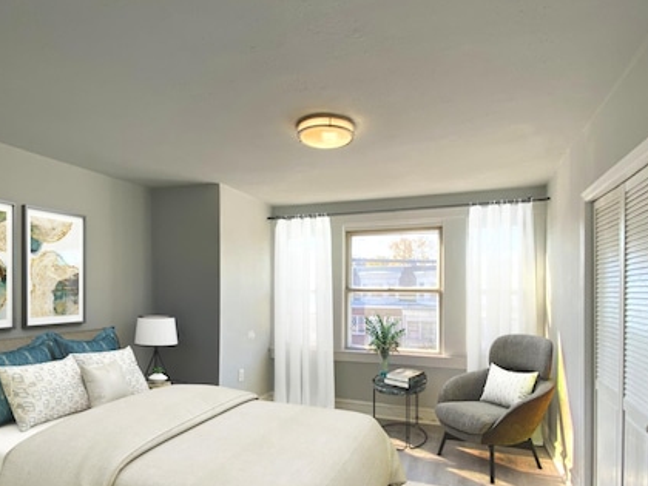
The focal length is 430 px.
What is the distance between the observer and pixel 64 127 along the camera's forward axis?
278 centimetres

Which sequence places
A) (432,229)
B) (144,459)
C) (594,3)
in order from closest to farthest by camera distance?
(594,3), (144,459), (432,229)

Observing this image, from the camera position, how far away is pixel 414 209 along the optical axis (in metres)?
4.59

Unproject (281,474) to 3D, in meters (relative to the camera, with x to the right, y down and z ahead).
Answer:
(-0.19, 1.02, 1.79)

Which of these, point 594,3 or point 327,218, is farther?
point 327,218

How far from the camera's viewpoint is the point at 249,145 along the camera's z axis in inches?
120

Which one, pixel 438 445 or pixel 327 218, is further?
pixel 327 218

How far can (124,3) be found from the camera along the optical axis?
1.62 m

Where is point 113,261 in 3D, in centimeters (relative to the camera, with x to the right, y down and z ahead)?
(-194, 19, 396)

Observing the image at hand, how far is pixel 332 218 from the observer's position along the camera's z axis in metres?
4.98

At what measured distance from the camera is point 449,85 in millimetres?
2194

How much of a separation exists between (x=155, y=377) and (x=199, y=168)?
1795 mm

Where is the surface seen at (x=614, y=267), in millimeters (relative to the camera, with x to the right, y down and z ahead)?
(1568, 144, 2314)

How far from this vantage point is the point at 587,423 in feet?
8.36

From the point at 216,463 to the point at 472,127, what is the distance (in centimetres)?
237

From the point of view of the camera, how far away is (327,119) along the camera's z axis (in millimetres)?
2489

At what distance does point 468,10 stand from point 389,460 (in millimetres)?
2455

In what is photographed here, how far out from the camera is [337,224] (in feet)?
16.3

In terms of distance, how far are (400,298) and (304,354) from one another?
1232 millimetres

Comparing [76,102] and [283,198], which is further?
[283,198]

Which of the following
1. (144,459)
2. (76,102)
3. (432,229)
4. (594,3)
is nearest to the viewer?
(594,3)

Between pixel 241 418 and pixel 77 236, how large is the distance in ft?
7.24

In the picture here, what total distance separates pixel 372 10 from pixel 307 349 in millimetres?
3682
